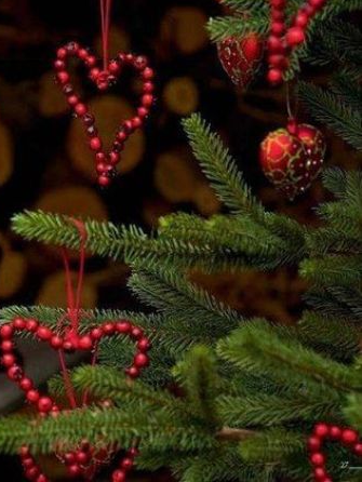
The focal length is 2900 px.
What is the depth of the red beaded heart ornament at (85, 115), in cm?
280.7
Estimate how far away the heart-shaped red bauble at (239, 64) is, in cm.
273.4
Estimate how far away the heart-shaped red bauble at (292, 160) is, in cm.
268.7
